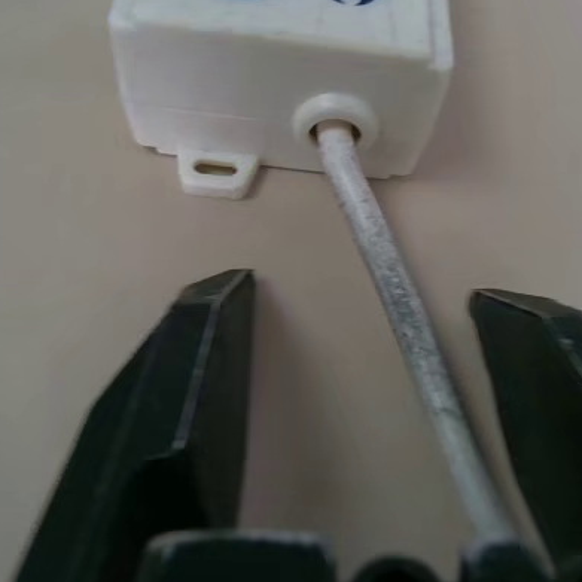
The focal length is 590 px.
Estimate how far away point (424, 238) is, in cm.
11.8
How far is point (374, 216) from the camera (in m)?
0.11
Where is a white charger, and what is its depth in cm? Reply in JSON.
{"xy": [279, 11], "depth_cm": 10.3}
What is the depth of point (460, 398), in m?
0.09
